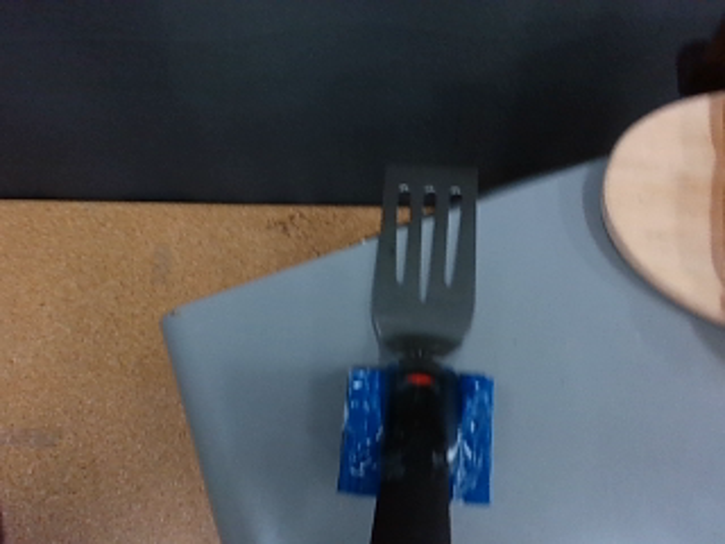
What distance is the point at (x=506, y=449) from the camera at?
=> It's about 265mm away.
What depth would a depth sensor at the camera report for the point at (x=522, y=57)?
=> It's about 430mm away.
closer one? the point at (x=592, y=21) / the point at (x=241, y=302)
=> the point at (x=241, y=302)
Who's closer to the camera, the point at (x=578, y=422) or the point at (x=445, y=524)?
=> The point at (x=445, y=524) is in front.
